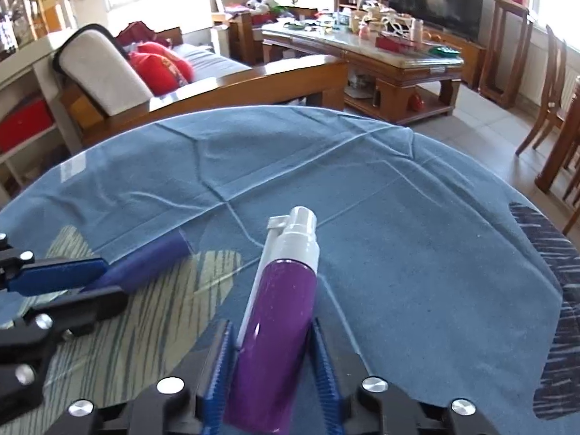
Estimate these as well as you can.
the purple spray bottle, width
Tell me briefly.
1.0 inches or so.
What distance is the bar from the camera at? Answer in a sentence.
It's 5.9 inches away.
Please tell me the depth of the coffee table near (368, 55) as seen from the camera. Answer in a sentence.
I'd say 50.8 inches.
So how far away from us is the purple spray bottle in this picture? Answer in a sentence.
The purple spray bottle sits about 4.5 inches away.
